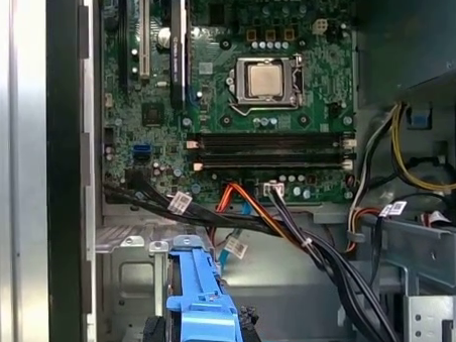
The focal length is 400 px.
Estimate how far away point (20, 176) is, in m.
0.405
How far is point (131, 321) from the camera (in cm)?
39.8
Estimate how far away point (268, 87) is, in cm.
38.3
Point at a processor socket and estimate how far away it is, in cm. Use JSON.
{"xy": [263, 82], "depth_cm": 38.3}
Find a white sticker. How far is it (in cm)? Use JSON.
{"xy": [181, 201], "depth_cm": 31.5}
